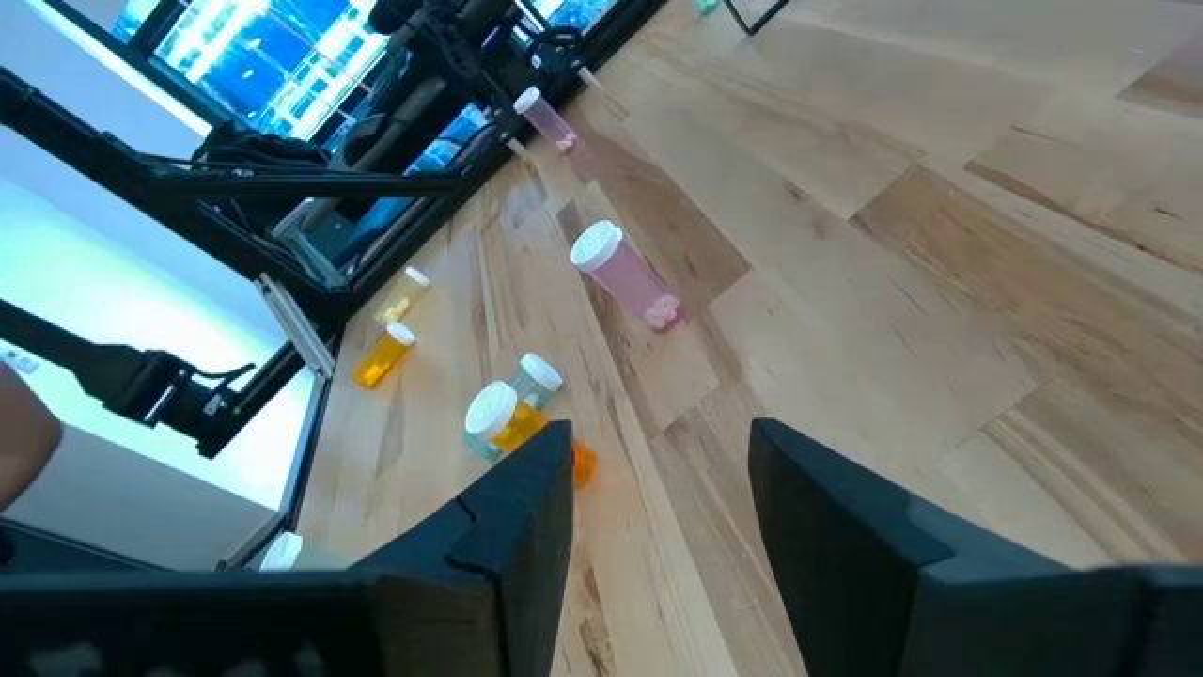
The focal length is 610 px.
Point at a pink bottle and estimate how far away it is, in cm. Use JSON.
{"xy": [608, 256], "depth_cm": 28.4}
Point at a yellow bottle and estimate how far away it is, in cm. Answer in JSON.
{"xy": [395, 345], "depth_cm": 54.8}
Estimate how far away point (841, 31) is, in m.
0.372
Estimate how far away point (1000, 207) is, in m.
0.226
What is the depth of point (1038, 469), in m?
0.170
